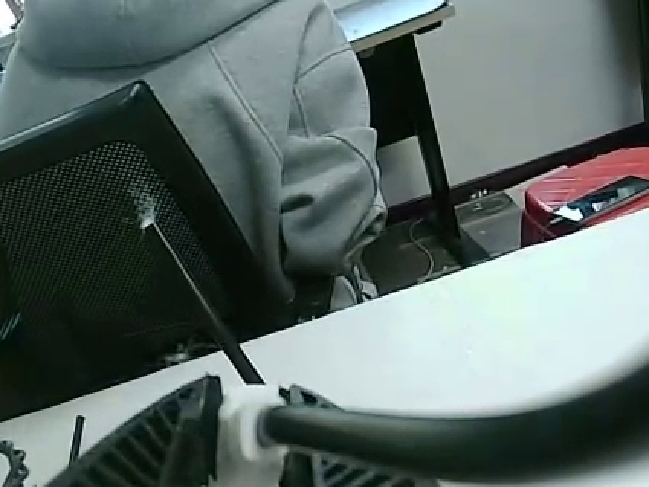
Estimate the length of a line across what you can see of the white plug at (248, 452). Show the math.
True size ≈ 1.2 cm
Edge pixels: (218, 450), (286, 455)
Apparent size = √((286 - 218)² + (455 - 450)²) = 68 px
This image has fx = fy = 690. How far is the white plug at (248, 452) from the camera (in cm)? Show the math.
Distance = focal length × true size / apparent size = 690 × 1.2 / 68 = 12.2 cm
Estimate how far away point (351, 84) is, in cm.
62.9
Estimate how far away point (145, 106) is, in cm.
46.2
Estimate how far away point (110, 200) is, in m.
0.52
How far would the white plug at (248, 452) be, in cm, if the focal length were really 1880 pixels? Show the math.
Distance = focal length × true size / apparent size = 1880 × 1.2 / 68 = 33.2 cm
